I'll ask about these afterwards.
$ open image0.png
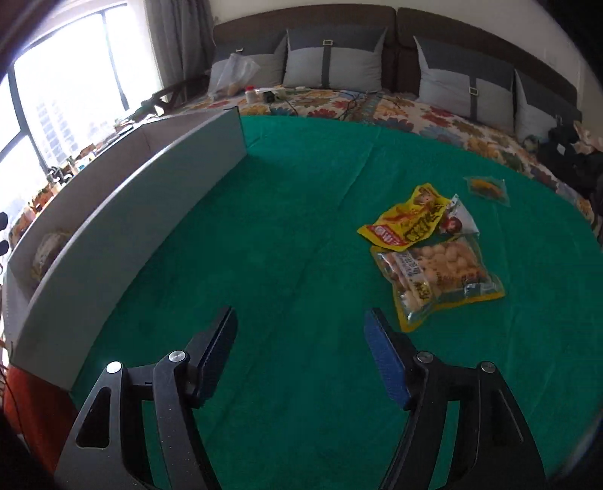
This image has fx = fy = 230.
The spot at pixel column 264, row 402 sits 0.16 m from the camera.
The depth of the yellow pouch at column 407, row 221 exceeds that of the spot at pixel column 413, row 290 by 0.07 m.
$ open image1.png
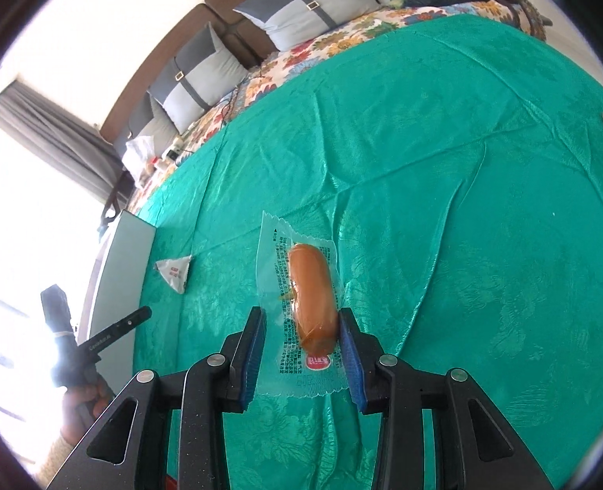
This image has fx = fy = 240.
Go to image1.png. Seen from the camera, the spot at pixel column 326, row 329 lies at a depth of 0.10 m.
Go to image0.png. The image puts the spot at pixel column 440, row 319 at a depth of 0.18 m.
